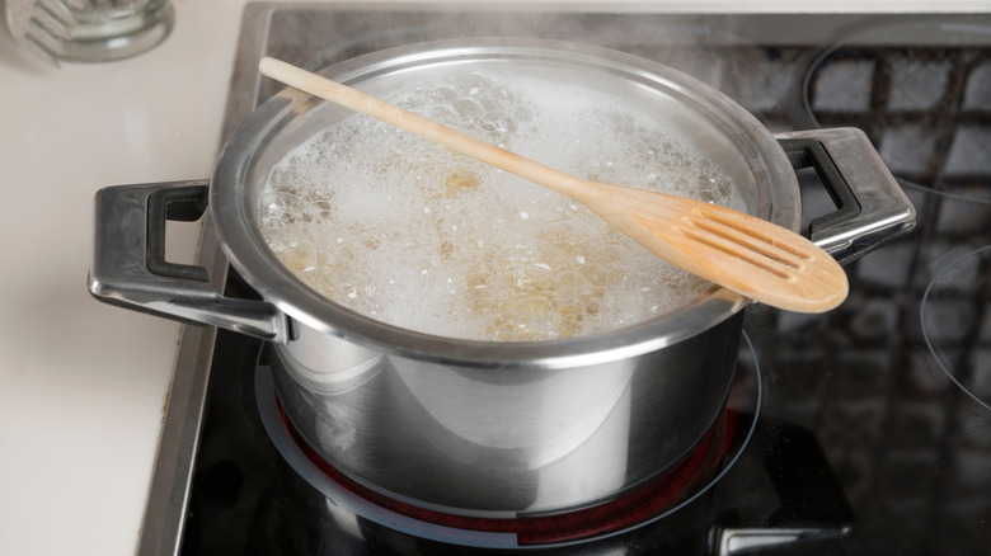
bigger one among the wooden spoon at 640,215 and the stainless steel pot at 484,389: stainless steel pot
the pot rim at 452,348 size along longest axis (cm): 24.7
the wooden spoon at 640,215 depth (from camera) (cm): 65.8
